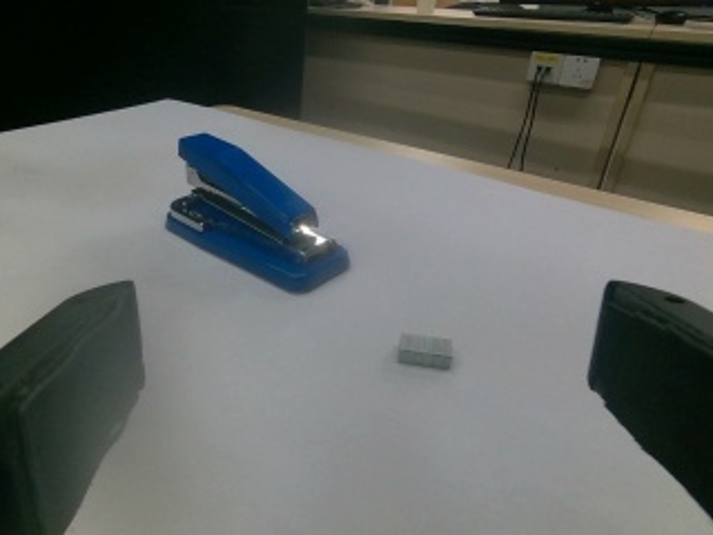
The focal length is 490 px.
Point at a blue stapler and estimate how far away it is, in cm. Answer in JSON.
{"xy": [239, 217], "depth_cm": 29.9}
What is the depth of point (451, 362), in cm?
22.3
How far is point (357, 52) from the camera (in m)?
1.557
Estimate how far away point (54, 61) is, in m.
0.848
